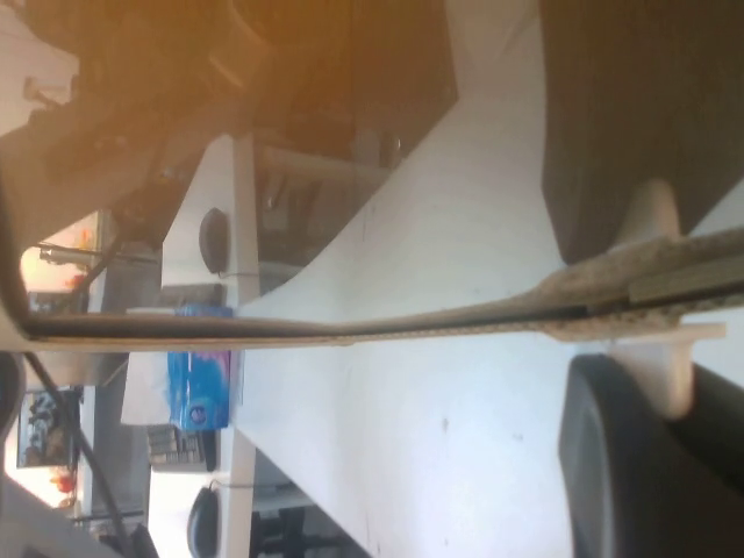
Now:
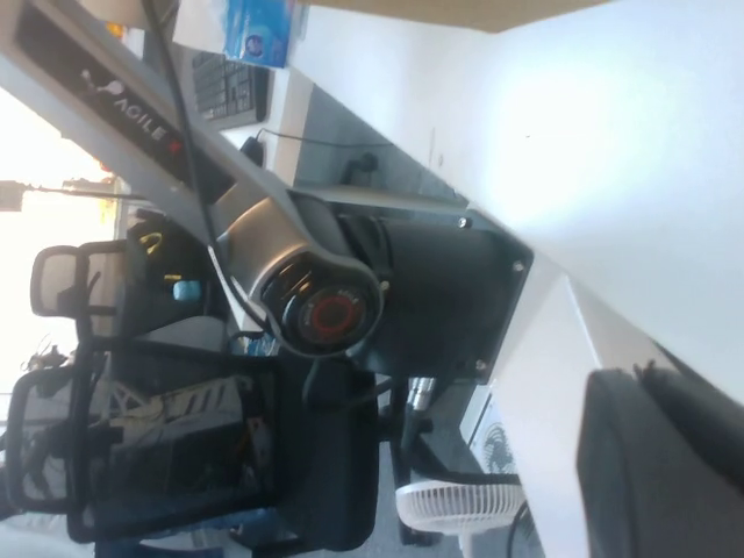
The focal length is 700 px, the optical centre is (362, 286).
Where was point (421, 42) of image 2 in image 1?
[343, 431]
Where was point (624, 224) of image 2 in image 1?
out of view
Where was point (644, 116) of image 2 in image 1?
[536, 547]
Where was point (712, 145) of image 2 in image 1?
out of view
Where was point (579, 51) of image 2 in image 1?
[471, 473]
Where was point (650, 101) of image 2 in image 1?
[537, 534]
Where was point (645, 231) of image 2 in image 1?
out of view
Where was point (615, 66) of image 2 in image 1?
[502, 494]
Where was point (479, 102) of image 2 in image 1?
[401, 500]
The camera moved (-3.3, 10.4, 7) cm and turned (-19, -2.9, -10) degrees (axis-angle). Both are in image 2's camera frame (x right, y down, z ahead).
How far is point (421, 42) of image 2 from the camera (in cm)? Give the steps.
Match in image 1: (343, 431)
Lens distortion: small
With the camera's turn undone = (343, 431) rotated by (19, 2.9, 10) degrees = (374, 195)
Shift in y = 195 - 42 = 153 px
Pixels from centre = 195 - 286 = -91 px
Depth = (focal length × move down - pixels from centre × move ahead) / shift = (700 × 10.4 - (-91) × 7) / 153 = (7280 - (-637)) / 153 = 7917 / 153 = 51.7 cm
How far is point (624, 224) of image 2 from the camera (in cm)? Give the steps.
Match in image 1: out of view, so can't triangulate
Depth by eye ≈ 33.6 cm
